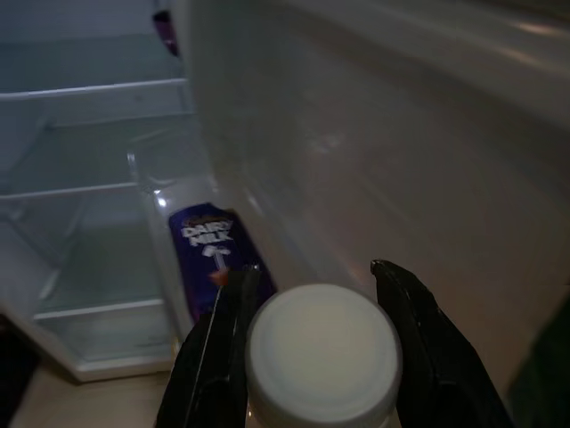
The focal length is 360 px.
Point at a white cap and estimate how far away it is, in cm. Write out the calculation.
Pixel: (323, 366)
Endpoints: (246, 356), (400, 356)
Span in pixels = 400 - 246 = 154 px
Real span ≈ 3.2 cm
Distance = focal length × real span / span in pixels = 360 × 3.2 / 154 = 7.5 cm
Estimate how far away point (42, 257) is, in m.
0.68
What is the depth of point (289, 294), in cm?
8.7
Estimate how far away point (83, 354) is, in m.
0.66
